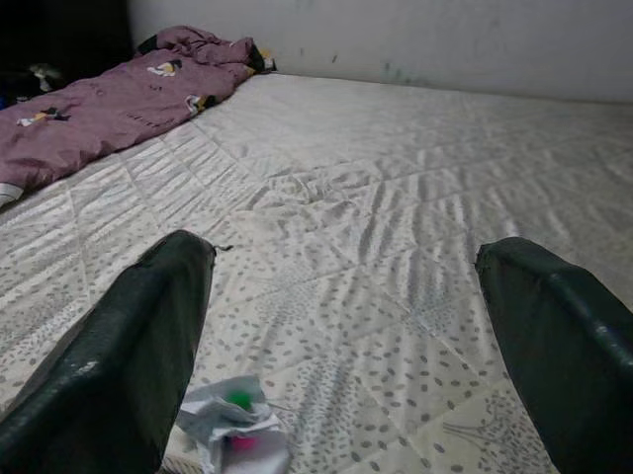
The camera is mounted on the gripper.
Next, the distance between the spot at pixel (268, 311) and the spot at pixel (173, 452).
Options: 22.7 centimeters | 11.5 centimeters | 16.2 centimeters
16.2 centimeters
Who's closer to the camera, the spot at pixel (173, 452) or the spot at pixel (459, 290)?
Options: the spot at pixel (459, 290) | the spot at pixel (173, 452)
the spot at pixel (173, 452)
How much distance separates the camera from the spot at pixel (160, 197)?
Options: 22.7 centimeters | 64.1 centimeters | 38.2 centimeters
64.1 centimeters
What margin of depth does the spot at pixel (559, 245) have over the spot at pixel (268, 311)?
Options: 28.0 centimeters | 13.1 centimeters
13.1 centimeters
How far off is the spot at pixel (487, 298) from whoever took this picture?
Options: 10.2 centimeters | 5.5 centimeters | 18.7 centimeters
10.2 centimeters
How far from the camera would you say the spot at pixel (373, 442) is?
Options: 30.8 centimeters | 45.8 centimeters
30.8 centimeters
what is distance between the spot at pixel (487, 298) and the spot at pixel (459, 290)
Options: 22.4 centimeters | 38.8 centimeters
38.8 centimeters
